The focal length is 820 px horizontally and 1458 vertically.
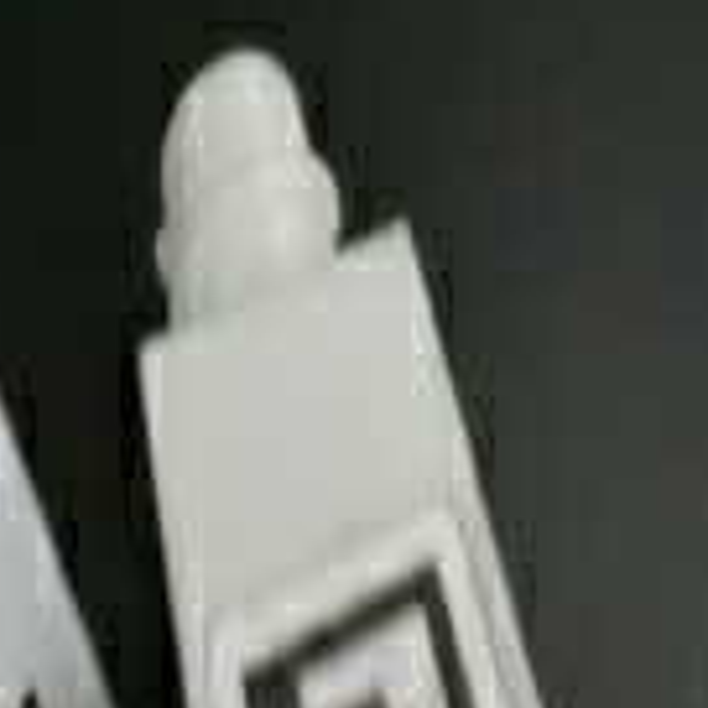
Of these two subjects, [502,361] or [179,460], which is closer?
[179,460]

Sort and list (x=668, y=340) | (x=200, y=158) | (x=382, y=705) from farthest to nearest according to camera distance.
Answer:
1. (x=668, y=340)
2. (x=200, y=158)
3. (x=382, y=705)

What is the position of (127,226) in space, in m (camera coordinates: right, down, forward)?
(-0.036, -0.011, 0.130)

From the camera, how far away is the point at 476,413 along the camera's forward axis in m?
0.121

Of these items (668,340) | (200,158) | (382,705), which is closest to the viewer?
(382,705)

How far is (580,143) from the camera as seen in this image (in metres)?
0.139

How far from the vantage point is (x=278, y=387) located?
0.087 meters

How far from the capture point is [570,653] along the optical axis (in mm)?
110

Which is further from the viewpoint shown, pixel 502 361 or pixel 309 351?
pixel 502 361

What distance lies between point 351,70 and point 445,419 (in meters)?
0.066

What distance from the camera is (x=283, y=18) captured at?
14.6 centimetres

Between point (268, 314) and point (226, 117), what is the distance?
0.023 m

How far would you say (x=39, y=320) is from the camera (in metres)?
0.124

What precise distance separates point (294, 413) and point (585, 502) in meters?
0.051

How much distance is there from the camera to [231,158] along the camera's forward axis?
0.345ft

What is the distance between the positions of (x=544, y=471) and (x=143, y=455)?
0.057m

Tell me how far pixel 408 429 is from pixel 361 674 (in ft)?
0.053

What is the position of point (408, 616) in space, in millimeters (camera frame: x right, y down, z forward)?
(5, 14, 77)

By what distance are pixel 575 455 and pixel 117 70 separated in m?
0.084

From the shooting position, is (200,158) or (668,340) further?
(668,340)

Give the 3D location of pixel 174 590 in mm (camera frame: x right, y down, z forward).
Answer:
(-17, 13, 80)

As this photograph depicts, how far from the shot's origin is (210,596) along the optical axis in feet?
0.258

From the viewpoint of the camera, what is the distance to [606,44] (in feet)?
0.481
